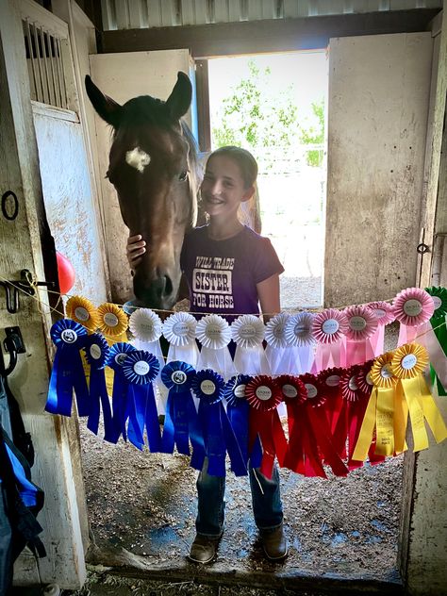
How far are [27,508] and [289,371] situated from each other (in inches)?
36.8

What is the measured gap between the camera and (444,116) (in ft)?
4.25

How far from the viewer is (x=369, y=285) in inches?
180

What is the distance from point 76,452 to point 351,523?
1.25 meters

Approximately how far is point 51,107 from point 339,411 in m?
2.90

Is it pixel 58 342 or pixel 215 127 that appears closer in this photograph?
pixel 58 342

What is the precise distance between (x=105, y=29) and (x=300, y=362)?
2.53 m

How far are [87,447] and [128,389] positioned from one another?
4.71ft

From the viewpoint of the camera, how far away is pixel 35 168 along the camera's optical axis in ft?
4.90

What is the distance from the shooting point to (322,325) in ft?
4.63

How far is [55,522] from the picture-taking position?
167 cm

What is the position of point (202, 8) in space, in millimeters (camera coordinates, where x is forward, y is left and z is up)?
(2699, 126, 1719)

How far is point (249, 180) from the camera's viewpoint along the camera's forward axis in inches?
64.8

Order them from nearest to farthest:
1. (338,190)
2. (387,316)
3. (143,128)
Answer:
(387,316), (143,128), (338,190)

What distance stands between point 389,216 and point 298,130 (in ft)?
7.47

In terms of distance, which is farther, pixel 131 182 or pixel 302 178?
pixel 302 178

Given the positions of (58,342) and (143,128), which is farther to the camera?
(143,128)

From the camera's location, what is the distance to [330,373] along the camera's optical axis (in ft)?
4.71

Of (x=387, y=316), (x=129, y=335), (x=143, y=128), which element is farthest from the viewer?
(x=129, y=335)

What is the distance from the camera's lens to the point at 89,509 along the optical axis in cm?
222

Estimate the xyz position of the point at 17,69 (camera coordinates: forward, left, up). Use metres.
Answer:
(1.40, 0.63, 0.70)

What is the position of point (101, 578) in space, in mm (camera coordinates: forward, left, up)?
(1780, 478, -1097)

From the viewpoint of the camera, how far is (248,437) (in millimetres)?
1526
